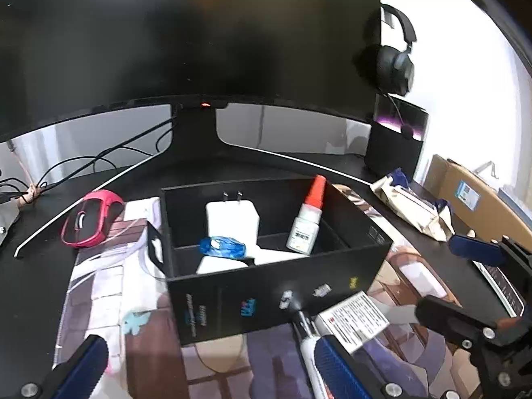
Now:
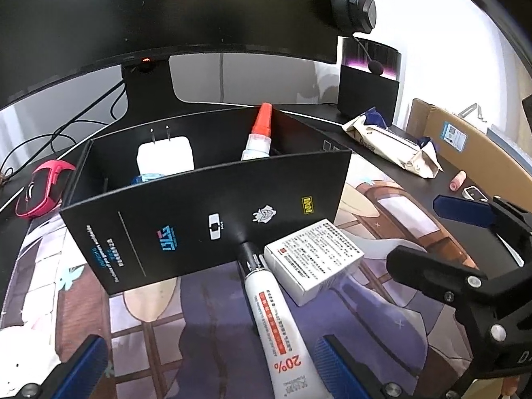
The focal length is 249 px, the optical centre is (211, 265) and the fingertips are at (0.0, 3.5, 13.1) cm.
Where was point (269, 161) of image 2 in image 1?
[336, 254]
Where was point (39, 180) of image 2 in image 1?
[89, 210]
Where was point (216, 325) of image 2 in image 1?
[278, 377]
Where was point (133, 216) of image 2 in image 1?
[228, 290]
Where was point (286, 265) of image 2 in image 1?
[334, 332]
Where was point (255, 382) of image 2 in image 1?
out of view
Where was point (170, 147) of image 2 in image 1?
[239, 209]
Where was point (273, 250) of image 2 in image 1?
[325, 319]
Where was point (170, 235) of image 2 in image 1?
[251, 305]
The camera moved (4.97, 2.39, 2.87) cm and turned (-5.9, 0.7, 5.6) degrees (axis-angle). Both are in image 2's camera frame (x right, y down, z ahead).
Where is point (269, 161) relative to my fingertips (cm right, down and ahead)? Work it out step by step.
Same point in image 1: (336, 254)
Lens distortion: too large to triangulate
Estimated depth ≈ 12.2 cm
Right of the camera ≈ 3.1 cm
Down from the camera ≈ -5.5 cm
Offset = (right, down, depth) - fingertips = (3.1, -5.5, 12.2) - (0.0, 3.5, 13.1) = (3.1, -9.0, -0.9) cm
Would closing now pinch that exact spot? no
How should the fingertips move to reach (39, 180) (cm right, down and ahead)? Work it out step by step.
Same point in image 1: (89, 210)
Lens distortion: too large to triangulate
Estimated depth ≈ 23.2 cm
Right of the camera ≈ -20.5 cm
Down from the camera ≈ -10.1 cm
Offset = (right, down, depth) - fingertips = (-20.5, -10.1, 23.2) - (0.0, 3.5, 13.1) = (-20.5, -13.6, 10.1) cm
Would closing now pinch that exact spot? no
